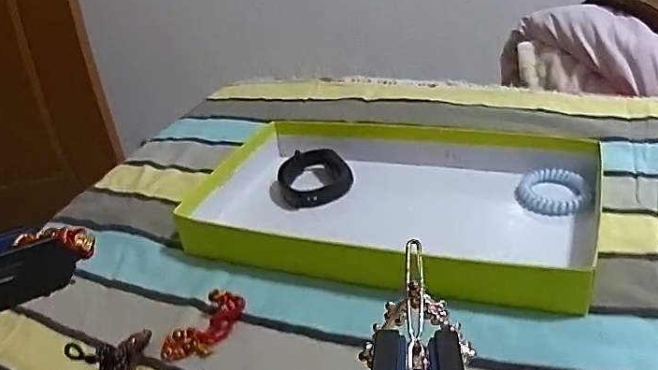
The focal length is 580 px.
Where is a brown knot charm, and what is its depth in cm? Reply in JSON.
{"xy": [121, 362], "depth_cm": 28.8}
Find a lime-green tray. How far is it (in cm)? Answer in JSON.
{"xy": [378, 264], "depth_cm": 33.4}
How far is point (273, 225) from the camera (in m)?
0.41
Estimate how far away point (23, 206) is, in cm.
118.9
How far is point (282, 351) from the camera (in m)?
0.31
